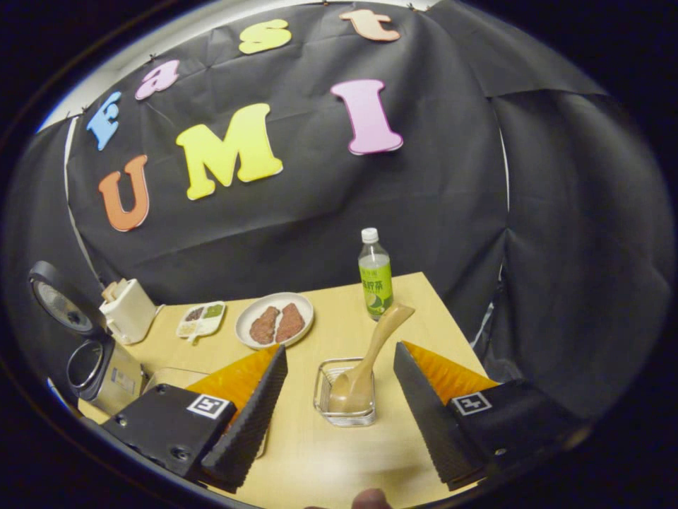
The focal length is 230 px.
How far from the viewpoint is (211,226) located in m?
0.709

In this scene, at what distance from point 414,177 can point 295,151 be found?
39.1 centimetres

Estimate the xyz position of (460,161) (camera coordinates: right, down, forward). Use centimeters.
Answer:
(41.3, -35.9, 63.0)

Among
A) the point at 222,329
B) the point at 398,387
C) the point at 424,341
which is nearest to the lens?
the point at 398,387

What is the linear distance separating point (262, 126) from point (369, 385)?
0.813m

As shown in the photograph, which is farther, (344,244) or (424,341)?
(344,244)

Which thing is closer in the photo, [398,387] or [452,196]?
[398,387]

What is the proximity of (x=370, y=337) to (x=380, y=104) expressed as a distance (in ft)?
2.480

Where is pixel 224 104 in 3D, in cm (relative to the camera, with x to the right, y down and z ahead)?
(-39.8, -59.9, 54.9)

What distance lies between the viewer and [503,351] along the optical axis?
79.6 centimetres

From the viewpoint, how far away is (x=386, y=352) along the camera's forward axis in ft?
1.297

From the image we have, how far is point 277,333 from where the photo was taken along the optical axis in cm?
48.7

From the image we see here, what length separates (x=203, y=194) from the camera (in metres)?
0.668

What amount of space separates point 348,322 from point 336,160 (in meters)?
0.529

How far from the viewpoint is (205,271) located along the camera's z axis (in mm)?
759

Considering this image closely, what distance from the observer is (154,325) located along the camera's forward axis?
563 millimetres

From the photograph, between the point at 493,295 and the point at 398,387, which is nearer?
the point at 398,387

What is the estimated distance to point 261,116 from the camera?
58.9cm

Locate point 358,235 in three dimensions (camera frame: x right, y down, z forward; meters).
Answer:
(0.064, -0.070, 0.750)

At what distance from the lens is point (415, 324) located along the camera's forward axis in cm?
45.4

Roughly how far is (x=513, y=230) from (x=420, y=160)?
1.495ft

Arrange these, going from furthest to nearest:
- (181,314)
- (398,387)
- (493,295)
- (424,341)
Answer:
(493,295) > (181,314) > (424,341) > (398,387)

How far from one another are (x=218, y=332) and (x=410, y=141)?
0.866 m
